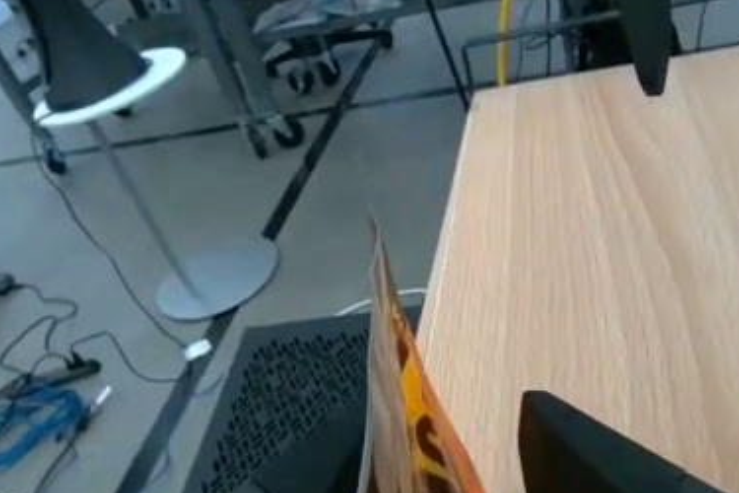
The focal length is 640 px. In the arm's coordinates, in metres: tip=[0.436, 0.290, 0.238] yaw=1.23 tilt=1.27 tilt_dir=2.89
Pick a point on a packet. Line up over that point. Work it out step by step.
Packet: pixel (420, 466)
Going straight down, the gripper lands at: (457, 430)
Gap right in the image: about -0.006 m
Gap up in the image: about -0.006 m
Image right, in the arm's axes = (cos(yaw), sin(yaw)) = (cos(1.23), sin(1.23)) = (0.334, 0.942)
Image up, in the arm's axes = (-sin(yaw), cos(yaw)) = (-0.942, 0.334)
Move = gap right * image right + gap up * image up = -0.006 * (0.334, 0.942) + (-0.006) * (-0.942, 0.334) = (0.004, -0.008) m
Goal = tip + move = (0.436, 0.290) + (0.004, -0.008) = (0.440, 0.282) m
Distance to move = sqrt(0.004^2 + (-0.008)^2) = 0.009 m
Lined up to begin with (within 0.02 m)? 0.009 < 0.02, so yes
